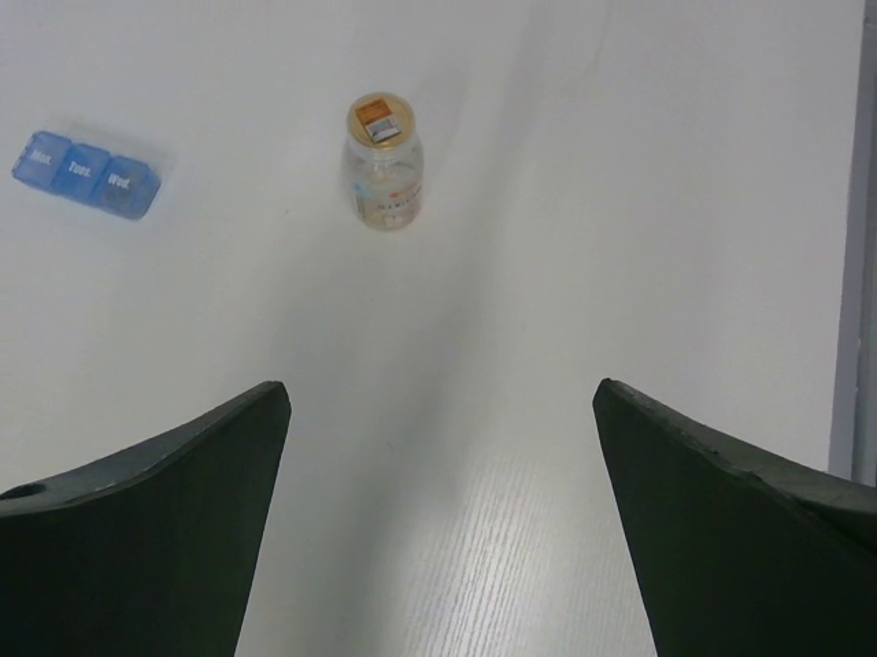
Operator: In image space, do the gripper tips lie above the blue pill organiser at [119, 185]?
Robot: no
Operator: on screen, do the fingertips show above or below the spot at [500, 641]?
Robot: above
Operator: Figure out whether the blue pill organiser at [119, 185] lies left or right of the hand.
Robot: left
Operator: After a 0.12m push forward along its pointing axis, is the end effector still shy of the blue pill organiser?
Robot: yes
